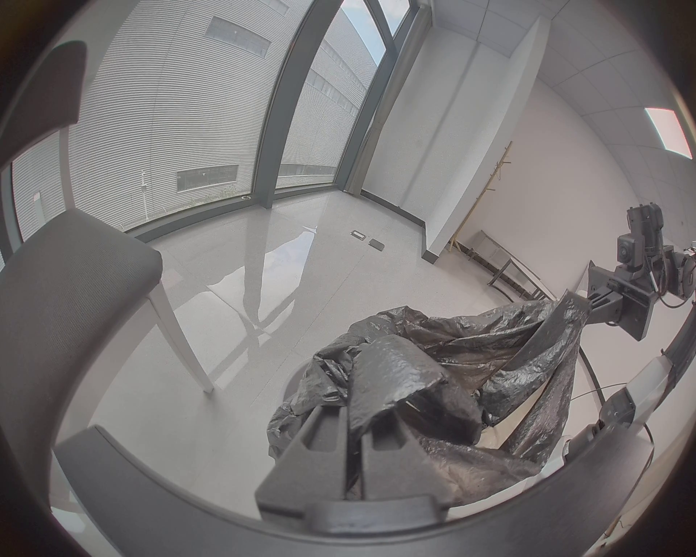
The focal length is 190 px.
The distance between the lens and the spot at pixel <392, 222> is 2.14 m.
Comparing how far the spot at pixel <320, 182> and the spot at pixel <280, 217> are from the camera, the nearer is the spot at pixel <280, 217>.
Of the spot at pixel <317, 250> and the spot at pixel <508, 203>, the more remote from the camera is the spot at pixel <508, 203>.
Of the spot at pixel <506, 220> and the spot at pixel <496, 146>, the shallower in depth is the spot at pixel <496, 146>.
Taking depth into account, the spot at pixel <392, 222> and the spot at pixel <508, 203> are 1.62 m apart.
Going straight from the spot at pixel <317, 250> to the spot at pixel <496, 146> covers 1.57 m.
